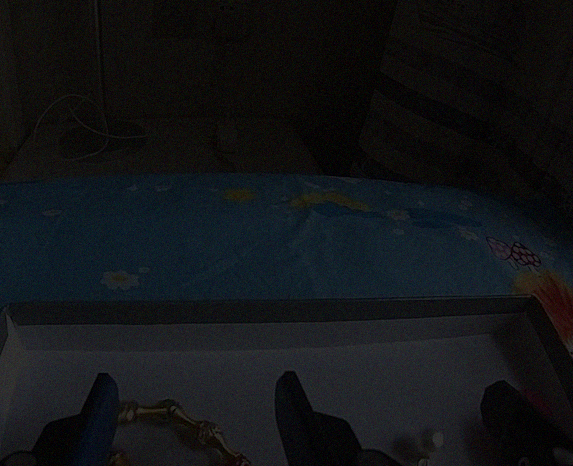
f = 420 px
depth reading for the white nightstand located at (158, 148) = 0.649 m
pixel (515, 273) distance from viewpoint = 0.296 m
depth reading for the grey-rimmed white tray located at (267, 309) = 0.182 m
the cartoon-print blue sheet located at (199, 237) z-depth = 0.251 m
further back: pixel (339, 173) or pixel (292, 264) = pixel (339, 173)
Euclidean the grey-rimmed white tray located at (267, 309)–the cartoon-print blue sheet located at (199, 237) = 0.088 m
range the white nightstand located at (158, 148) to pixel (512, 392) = 0.615 m
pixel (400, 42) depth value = 0.555 m
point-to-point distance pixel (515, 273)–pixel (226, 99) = 0.633 m
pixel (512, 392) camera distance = 0.162 m
